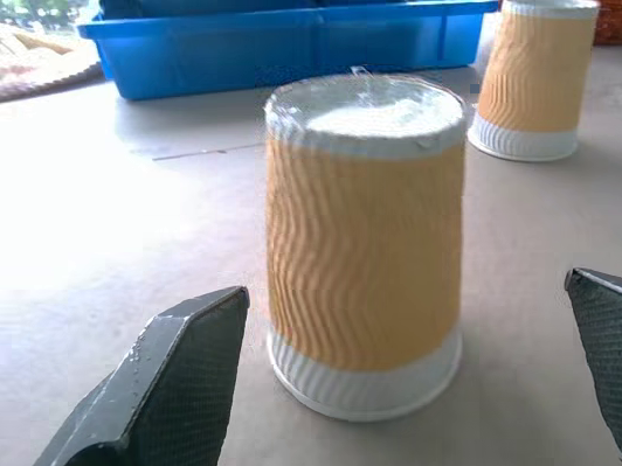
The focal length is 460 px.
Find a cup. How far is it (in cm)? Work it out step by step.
Location: (526, 118)
Opposite edges: (486, 69), (583, 84)
Span in the image = √((583 − 486)² + (84 − 69)²) = 98 px
Physical span ≈ 5.8 cm
Distance = focal length × physical span / span in the image = 460 × 5.8 / 98 = 27.2 cm
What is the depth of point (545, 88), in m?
0.265
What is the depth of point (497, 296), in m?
0.191
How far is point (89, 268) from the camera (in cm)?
20.5
